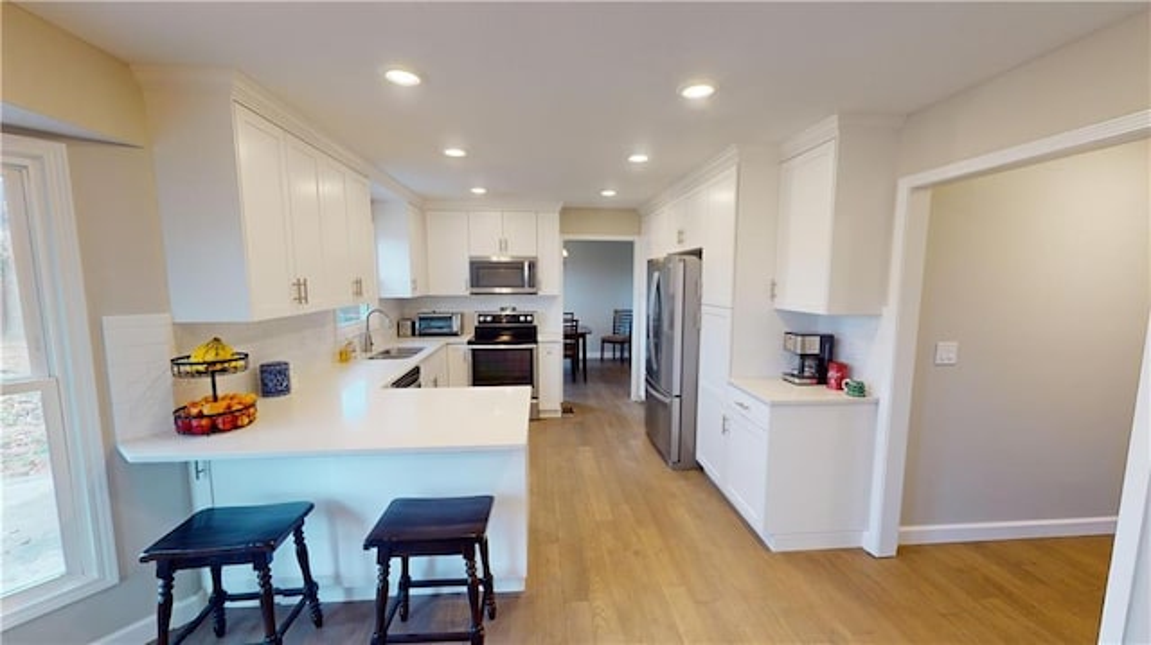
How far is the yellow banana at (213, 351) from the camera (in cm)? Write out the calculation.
Edge pixels: (189, 355), (236, 351)
Physical size ≈ 20.1 cm
Size in pixels = √((236 - 189)² + (355 - 351)²) = 47 px
Focal length ≈ 440 px
Depth = focal length · physical size / size in pixels = 440 · 20.1 / 47 = 188.2 cm
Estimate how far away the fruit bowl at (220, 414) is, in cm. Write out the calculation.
Edge pixels: (173, 420), (257, 409)
Physical size ≈ 36.0 cm
Size in pixels = √((257 - 173)² + (420 - 409)²) = 85 px
Depth = focal length · physical size / size in pixels = 440 · 36.0 / 85 = 186.4 cm
